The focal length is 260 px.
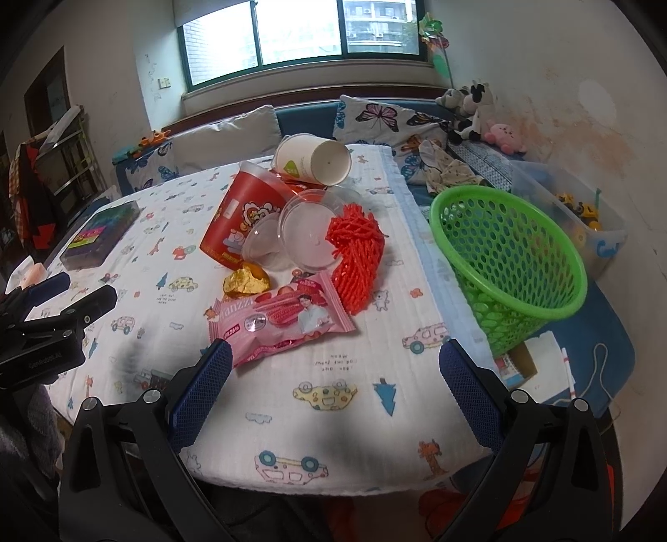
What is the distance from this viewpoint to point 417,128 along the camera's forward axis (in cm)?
111.3

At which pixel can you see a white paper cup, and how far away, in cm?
[315,161], 25.9 cm

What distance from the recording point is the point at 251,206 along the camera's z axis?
0.270 meters

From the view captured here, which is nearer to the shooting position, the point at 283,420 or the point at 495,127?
the point at 283,420

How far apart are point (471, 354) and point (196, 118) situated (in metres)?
1.965

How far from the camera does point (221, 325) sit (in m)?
0.218

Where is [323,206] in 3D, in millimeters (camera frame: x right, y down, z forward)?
(-14, -74, 299)

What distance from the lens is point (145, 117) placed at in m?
1.134

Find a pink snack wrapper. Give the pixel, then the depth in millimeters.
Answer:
(284, 321), 209 millimeters

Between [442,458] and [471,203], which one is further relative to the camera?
[471,203]

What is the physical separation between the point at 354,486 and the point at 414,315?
0.541 feet

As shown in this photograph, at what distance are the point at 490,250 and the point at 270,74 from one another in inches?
78.01

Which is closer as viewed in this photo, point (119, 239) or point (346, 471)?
point (346, 471)

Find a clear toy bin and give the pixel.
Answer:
[580,213]

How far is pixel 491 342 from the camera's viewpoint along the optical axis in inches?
11.94

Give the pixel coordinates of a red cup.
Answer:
[242, 215]

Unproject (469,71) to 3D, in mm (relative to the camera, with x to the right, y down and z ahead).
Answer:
(798, -1180, 1036)

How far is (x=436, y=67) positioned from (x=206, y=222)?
1.766 meters

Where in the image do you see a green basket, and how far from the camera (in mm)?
(511, 267), 428 mm

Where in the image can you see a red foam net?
[354,259]

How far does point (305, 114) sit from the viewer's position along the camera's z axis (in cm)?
117.9

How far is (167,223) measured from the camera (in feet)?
1.444

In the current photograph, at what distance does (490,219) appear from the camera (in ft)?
1.345
